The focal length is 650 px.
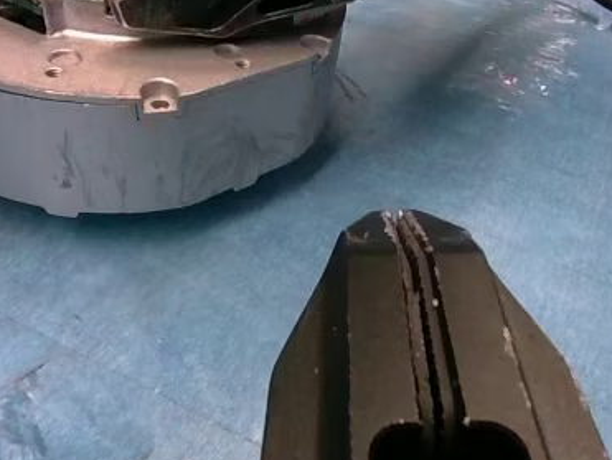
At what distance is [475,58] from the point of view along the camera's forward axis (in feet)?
0.671

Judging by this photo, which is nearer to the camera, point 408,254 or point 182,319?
point 408,254

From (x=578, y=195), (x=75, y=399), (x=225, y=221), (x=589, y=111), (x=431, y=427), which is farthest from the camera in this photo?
(x=589, y=111)

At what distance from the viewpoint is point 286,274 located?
4.96 inches

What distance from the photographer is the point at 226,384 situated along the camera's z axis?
0.108 m

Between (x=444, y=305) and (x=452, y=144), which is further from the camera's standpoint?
(x=452, y=144)

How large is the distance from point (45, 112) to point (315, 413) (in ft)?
0.230

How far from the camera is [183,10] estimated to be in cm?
11.0

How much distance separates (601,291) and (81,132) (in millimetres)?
107

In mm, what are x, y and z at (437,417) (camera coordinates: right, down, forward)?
(13, 18, 62)

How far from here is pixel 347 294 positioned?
0.237 feet

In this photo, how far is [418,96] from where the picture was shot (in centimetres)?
18.2

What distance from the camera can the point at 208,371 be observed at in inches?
4.29

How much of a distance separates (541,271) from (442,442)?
85 millimetres

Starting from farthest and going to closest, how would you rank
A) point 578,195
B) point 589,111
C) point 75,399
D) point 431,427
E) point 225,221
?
point 589,111, point 578,195, point 225,221, point 75,399, point 431,427

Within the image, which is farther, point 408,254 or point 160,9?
point 160,9

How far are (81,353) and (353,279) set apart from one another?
0.184 ft

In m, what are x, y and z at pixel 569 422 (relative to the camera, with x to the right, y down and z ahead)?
(0.025, 0.018, 0.060)

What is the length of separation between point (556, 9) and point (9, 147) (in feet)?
0.701

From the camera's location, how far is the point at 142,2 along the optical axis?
10.7 cm

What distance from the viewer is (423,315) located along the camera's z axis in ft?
0.234

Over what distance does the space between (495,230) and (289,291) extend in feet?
0.168

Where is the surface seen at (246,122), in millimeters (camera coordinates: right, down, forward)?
(-11, -20, 119)
